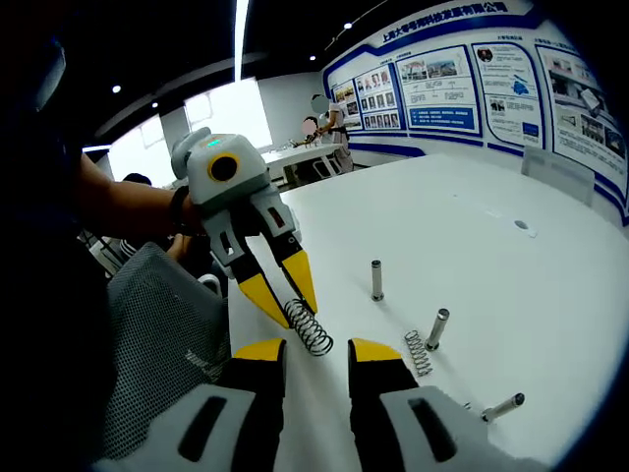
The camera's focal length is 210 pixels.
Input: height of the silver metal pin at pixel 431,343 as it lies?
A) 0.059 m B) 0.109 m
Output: A
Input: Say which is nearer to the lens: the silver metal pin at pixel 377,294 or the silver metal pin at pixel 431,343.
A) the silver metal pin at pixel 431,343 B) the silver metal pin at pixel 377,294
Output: A
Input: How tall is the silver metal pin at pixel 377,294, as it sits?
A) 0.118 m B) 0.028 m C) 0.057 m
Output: C
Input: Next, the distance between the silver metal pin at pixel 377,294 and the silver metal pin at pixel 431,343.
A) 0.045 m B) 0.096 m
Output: B
